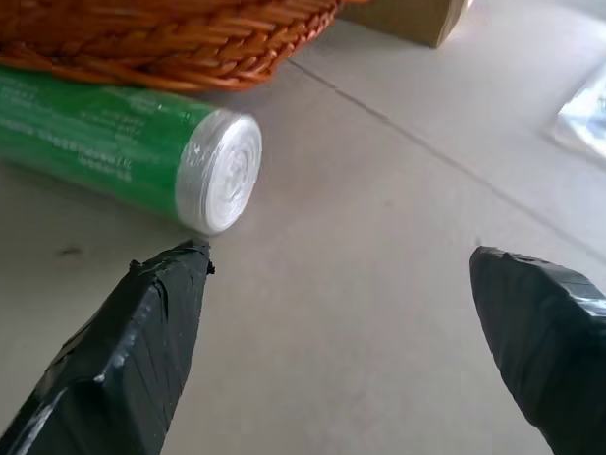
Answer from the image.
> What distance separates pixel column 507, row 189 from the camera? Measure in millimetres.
238 millimetres
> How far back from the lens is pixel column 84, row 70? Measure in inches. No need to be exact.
6 inches
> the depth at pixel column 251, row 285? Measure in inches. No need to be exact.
7 inches
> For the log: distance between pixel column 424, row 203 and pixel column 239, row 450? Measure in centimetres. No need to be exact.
16 centimetres
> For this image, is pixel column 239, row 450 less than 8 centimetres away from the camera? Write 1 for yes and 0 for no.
0
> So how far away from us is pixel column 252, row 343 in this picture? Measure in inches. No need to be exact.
6 inches
